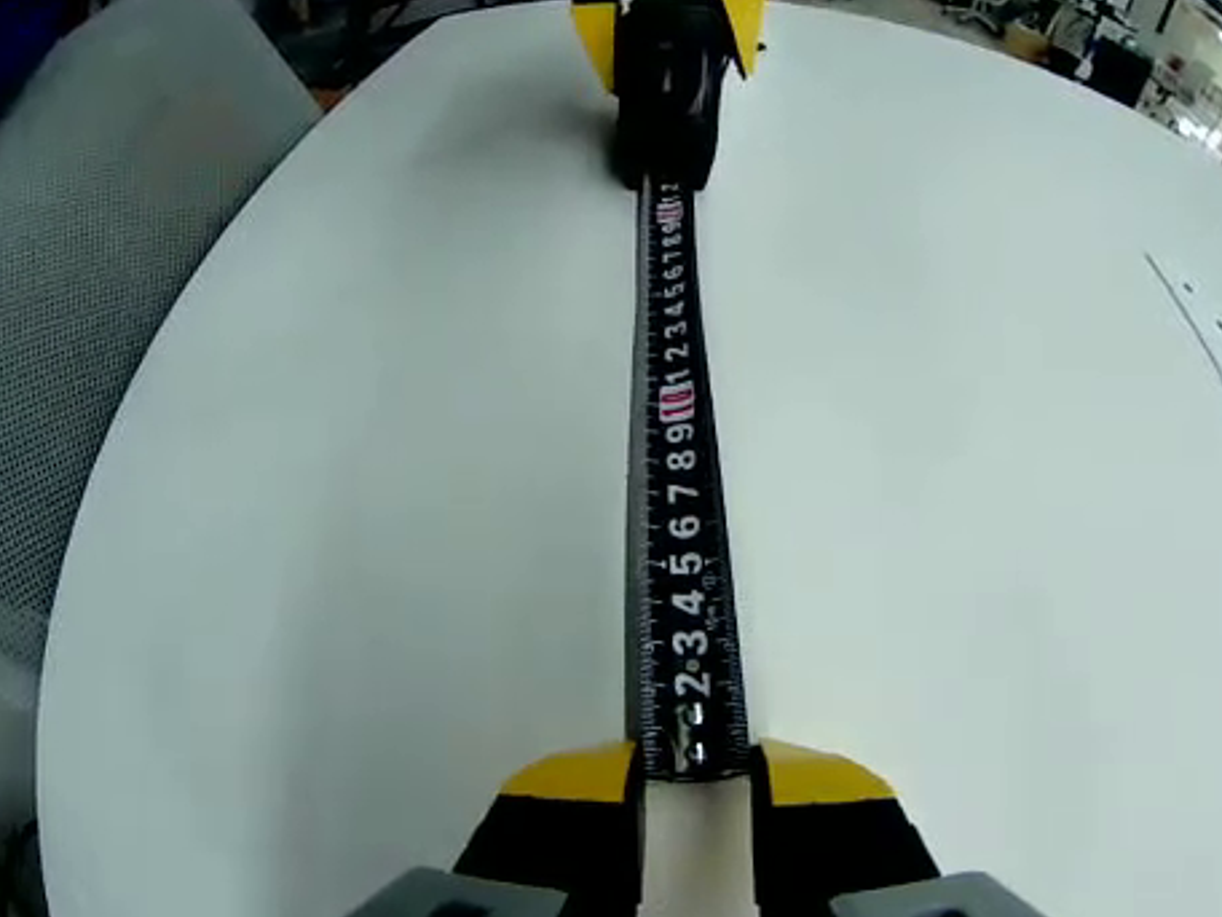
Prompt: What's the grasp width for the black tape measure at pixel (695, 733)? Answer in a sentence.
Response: The black tape measure at pixel (695, 733) measures 2.4cm across.

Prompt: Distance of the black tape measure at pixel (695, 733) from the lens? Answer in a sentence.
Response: Looking through the camera, the black tape measure at pixel (695, 733) is about 11.4cm away.

